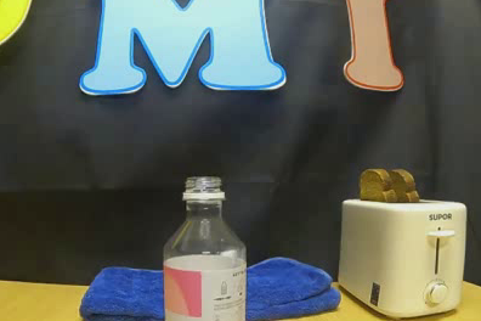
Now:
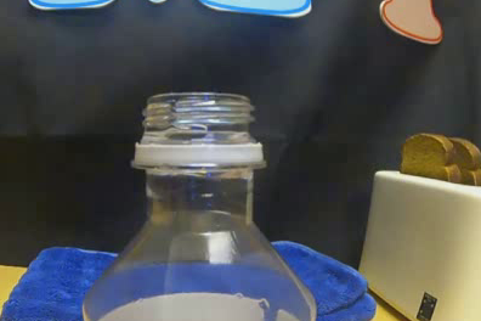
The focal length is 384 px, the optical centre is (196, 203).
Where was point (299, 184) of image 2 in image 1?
[288, 215]
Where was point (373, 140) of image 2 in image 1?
[345, 177]
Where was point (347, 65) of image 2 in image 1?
[321, 119]
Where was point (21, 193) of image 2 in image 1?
[84, 229]
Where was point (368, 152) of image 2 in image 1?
[343, 187]
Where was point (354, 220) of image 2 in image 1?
[335, 239]
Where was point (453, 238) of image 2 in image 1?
[385, 241]
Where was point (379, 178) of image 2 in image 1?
[345, 205]
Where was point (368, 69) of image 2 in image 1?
[337, 121]
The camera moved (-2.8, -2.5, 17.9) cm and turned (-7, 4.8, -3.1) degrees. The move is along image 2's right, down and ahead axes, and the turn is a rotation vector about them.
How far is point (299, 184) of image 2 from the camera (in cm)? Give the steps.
Match in image 1: (288, 215)
Lens distortion: small
Without the rotation = (288, 215) rotated by (7, -4.8, 3.1) degrees = (255, 172)
Shift in x = 255 - 299 = -44 px
Pixels from centre = 255 - 196 = 59 px
Depth = (focal length * move right - pixels from centre * move ahead) / shift = (384 * (-2.8) - 59 * 17.9) / (-44) = (-1075.2 - 1056.1) / (-44) = -2131.3 / (-44) = 48.4 cm
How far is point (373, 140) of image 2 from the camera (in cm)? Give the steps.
Match in image 1: (345, 177)
Lens distortion: too large to triangulate
Estimated depth: about 49.3 cm
